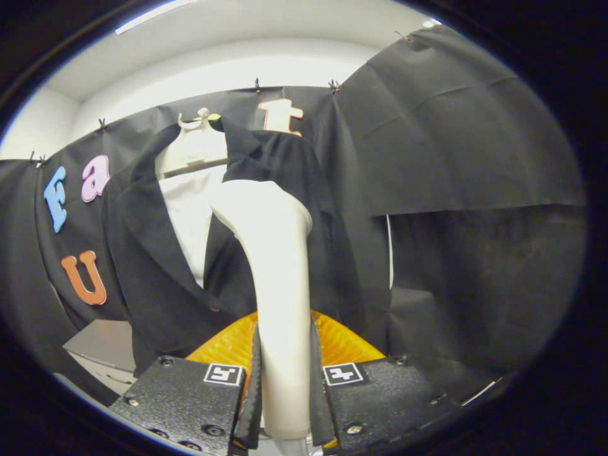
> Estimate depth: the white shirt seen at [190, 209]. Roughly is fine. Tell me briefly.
In camera coordinates, the white shirt seen at [190, 209] has a depth of 27 cm.
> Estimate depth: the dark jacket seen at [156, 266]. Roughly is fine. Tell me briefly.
In camera coordinates, the dark jacket seen at [156, 266] has a depth of 23 cm.
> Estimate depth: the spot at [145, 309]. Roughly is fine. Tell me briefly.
In camera coordinates, the spot at [145, 309] has a depth of 22 cm.
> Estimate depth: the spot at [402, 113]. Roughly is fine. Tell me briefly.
In camera coordinates, the spot at [402, 113] has a depth of 52 cm.
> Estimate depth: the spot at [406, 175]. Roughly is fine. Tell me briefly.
In camera coordinates, the spot at [406, 175] has a depth of 60 cm.
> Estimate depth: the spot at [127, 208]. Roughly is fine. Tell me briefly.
In camera coordinates, the spot at [127, 208] has a depth of 22 cm.
